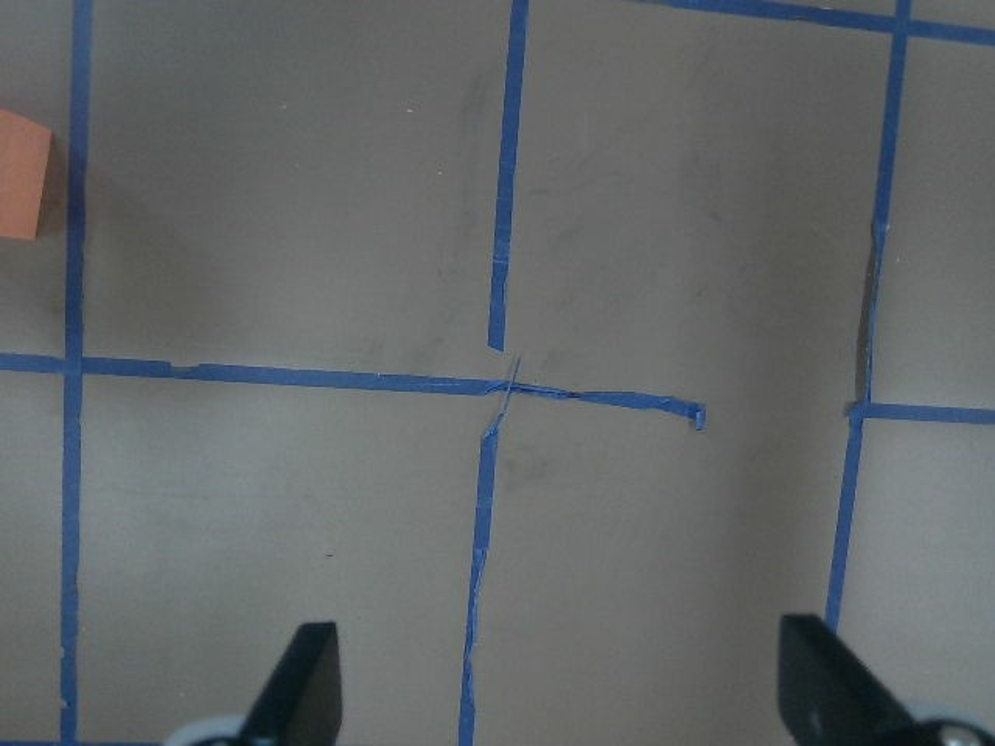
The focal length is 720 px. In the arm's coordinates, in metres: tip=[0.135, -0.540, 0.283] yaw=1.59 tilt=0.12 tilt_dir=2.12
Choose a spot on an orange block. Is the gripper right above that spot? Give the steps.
Orange block: at (25, 140)
Spot straight below the gripper: (476, 450)
Offset right in the image ≈ -0.237 m
Offset up in the image ≈ 0.179 m
Image right, in the arm's axes = (cos(yaw), sin(yaw)) = (cos(1.59), sin(1.59)) = (-0.019, 1.000)
Image up, in the arm's axes = (-sin(yaw), cos(yaw)) = (-1.000, -0.019)
Move = offset right × image right + offset up × image up = -0.237 × (-0.019, 1.000) + 0.179 × (-1.000, -0.019) = (-0.174, -0.240) m
New position = tip + move = (0.135, -0.540) + (-0.174, -0.240) = (-0.039, -0.780) m
Distance to move = √((-0.174)² + (-0.240)²) = 0.296 m
Lined up (within 0.02 m)? 0.296 ≥ 0.02, so no
